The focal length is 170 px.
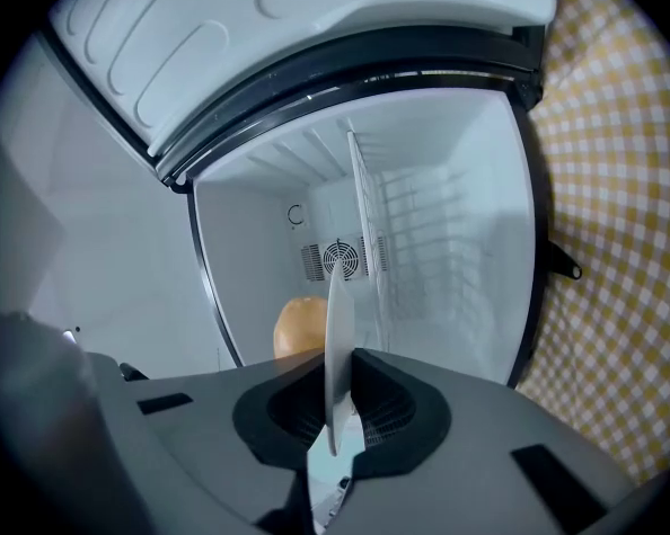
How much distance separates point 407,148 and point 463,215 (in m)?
0.154

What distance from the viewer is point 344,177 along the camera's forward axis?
0.324m

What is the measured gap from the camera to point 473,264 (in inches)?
9.34

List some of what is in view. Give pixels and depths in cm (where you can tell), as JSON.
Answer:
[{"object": "orange food", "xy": [301, 327], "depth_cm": 11.7}, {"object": "plate", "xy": [340, 356]}, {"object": "wire shelf", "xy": [373, 243]}]

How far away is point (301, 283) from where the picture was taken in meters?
0.430

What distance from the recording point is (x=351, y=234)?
1.200 ft

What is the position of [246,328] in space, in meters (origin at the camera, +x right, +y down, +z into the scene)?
(-0.159, 0.109, 0.280)

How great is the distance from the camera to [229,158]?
0.584 feet

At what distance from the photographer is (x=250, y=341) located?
11.21 inches

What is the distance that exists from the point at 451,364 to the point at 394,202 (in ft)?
1.048

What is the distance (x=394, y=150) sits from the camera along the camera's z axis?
22.0 cm

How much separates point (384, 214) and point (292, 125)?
24.2 cm

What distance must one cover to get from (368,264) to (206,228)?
0.244m

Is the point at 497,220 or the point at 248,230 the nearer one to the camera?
the point at 497,220

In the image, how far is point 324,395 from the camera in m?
0.084

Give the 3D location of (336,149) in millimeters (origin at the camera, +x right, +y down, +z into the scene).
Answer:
(0, -162, 207)

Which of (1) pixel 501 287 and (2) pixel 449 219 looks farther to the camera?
(2) pixel 449 219

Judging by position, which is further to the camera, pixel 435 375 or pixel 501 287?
pixel 501 287
